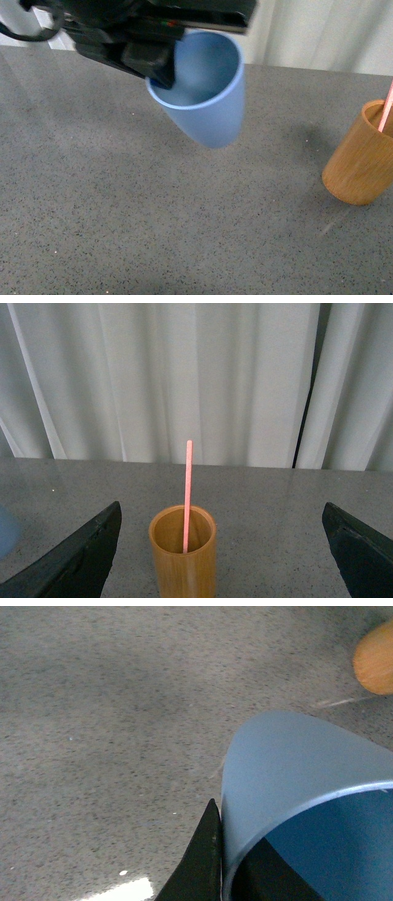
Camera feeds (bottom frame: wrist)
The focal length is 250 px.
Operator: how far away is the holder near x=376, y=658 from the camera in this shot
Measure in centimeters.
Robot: about 24.4 centimeters
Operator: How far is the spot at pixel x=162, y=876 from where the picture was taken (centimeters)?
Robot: about 27.5 centimeters
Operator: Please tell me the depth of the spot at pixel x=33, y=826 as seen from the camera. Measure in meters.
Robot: about 0.263 meters
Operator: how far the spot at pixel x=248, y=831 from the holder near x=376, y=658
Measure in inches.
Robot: about 10.6 inches
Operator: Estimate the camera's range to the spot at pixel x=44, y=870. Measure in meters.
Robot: about 0.264 meters
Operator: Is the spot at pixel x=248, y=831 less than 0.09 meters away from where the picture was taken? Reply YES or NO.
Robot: YES
